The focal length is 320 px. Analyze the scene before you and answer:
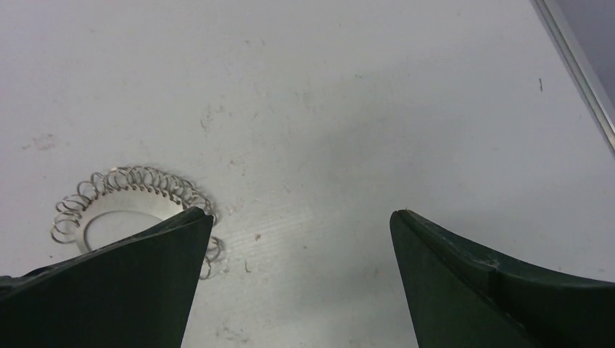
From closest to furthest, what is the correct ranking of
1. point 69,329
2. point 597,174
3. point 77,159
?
point 69,329 < point 597,174 < point 77,159

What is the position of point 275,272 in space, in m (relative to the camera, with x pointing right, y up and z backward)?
(-0.026, -0.087, -0.275)

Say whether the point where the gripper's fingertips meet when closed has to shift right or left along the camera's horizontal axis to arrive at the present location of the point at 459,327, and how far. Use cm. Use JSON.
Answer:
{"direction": "right", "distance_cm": 4.4}

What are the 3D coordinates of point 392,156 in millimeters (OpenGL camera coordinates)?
(80, 15, -287)

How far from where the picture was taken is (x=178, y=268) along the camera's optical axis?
11.1cm

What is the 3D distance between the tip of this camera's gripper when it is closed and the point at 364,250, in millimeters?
142

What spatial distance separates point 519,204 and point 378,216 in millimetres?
120

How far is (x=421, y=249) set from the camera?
0.11 meters

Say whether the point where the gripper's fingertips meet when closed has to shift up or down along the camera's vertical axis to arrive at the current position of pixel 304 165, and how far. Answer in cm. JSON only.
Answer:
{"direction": "up", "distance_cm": 2.6}

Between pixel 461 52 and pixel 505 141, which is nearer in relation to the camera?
pixel 505 141

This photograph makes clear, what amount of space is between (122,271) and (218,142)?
240mm

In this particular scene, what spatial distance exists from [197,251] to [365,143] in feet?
0.65

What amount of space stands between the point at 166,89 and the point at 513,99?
0.34 m

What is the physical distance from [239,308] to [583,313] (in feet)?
0.86

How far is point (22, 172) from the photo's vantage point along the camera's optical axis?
32.5 cm

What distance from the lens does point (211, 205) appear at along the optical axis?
295mm

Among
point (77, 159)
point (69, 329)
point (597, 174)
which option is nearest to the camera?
point (69, 329)

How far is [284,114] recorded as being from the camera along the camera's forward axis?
30.7 cm

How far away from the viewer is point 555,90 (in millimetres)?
284

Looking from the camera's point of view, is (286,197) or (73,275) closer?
(73,275)

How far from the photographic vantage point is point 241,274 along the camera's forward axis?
27.8 centimetres

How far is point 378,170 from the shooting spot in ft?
0.94

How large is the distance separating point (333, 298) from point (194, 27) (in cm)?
31.1

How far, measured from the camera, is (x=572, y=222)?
25.8 cm

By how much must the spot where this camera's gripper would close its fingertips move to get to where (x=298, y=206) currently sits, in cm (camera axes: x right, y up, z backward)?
(-0.3, -1.2, -13.7)

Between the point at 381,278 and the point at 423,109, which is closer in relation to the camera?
the point at 381,278

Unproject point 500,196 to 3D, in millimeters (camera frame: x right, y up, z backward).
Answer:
(168, -20, -268)
